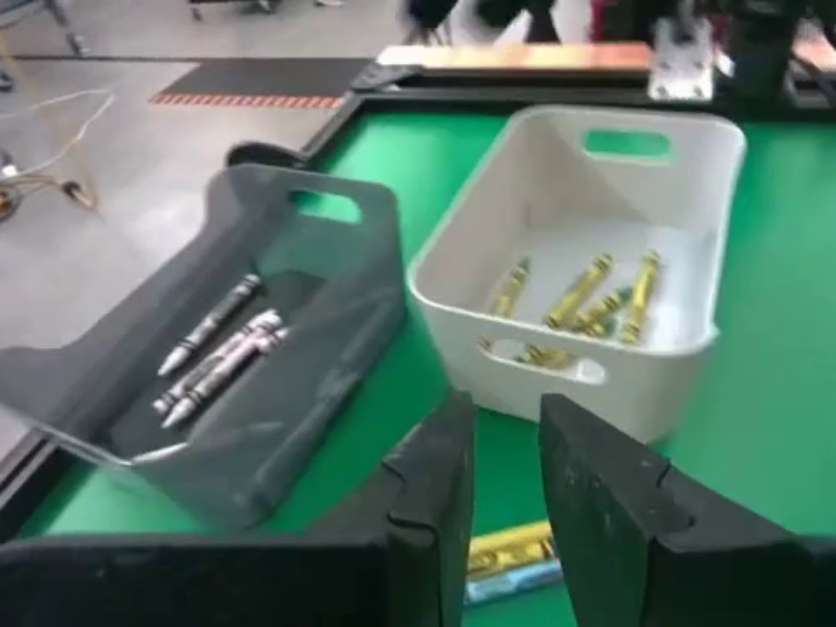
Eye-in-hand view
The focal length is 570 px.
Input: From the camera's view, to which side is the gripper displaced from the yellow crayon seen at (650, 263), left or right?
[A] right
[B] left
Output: B
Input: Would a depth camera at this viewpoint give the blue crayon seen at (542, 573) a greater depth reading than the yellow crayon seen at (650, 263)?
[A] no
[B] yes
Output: A
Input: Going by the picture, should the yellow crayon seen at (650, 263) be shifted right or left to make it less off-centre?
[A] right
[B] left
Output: B
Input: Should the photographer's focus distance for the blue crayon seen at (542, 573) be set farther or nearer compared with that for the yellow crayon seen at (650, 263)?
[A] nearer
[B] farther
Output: A
